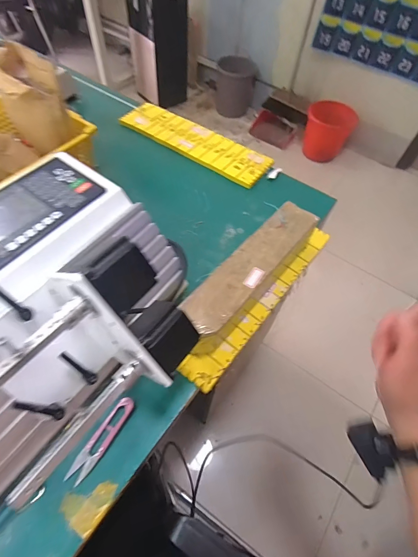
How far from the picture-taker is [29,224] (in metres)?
0.364

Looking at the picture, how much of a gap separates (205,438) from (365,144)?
1.729m

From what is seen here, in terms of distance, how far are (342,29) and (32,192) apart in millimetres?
1763

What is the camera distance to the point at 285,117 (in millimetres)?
1824

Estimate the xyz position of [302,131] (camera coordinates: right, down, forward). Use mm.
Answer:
(533, -841, 1816)

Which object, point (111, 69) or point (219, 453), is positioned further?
point (111, 69)

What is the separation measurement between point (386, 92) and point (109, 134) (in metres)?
1.536

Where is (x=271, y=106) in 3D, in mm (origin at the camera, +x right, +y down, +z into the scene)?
(361, -989, 1822)

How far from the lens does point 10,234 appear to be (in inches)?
13.97

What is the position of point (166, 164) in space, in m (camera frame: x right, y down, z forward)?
(-0.087, -0.232, 0.645)

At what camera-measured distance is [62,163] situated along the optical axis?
1.392 feet

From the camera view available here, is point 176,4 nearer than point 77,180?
No

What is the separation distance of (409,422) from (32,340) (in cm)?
39.6

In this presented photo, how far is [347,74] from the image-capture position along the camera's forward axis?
5.301 ft

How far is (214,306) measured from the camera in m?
0.404

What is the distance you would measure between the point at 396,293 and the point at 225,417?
0.861m

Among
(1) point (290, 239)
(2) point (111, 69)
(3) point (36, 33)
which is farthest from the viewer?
(2) point (111, 69)

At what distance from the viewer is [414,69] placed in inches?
56.97

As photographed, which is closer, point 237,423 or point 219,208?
point 219,208

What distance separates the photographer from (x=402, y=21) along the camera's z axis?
53.94 inches

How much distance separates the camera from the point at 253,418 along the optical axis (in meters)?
1.089

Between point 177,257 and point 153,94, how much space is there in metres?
1.870

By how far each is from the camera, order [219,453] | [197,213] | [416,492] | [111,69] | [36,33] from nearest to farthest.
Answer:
[416,492] < [197,213] < [219,453] < [36,33] < [111,69]
